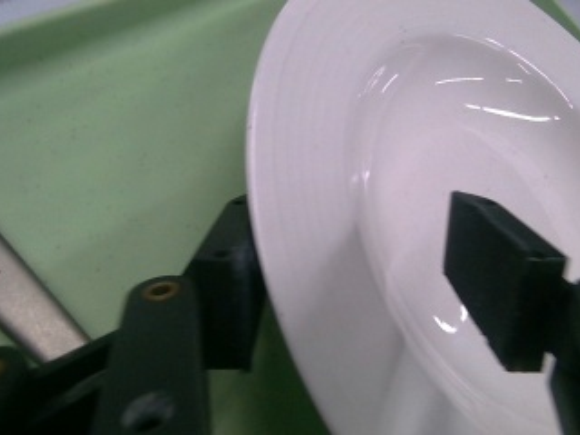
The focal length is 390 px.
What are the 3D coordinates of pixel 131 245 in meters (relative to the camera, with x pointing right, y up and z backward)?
(-0.041, -0.007, -0.105)

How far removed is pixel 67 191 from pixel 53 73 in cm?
3.6

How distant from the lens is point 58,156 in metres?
0.11

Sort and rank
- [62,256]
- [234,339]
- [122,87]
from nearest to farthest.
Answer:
1. [234,339]
2. [62,256]
3. [122,87]

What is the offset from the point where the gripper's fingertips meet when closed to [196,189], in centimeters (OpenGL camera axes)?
(-4.5, 1.0, -0.6)

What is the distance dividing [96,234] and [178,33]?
74 mm

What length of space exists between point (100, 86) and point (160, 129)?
20mm

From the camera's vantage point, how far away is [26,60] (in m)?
0.11

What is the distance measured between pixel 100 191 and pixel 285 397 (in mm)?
72

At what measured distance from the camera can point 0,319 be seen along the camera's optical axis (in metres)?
0.09

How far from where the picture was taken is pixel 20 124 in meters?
0.11

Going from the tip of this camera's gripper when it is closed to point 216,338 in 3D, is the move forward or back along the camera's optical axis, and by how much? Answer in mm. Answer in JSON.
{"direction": "back", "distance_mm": 39}

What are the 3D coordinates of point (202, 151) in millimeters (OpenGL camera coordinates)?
(-26, 20, -122)

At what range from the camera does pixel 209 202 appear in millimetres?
117

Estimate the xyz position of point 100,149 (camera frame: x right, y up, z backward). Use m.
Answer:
(-0.051, 0.019, -0.111)

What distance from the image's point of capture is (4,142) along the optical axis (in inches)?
4.05

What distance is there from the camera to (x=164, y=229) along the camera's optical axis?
0.11 m

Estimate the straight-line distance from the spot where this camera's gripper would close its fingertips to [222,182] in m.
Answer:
0.04

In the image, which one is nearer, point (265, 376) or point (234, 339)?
point (234, 339)

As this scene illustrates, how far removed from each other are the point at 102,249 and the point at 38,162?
28 mm

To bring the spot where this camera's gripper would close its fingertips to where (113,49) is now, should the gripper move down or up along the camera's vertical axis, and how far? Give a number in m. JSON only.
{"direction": "up", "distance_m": 0.053}

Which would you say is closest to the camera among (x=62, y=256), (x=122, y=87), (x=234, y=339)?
(x=234, y=339)

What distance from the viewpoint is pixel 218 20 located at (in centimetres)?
14.3

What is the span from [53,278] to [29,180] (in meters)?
0.03

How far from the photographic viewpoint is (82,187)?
10.6cm

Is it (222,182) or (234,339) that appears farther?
(222,182)
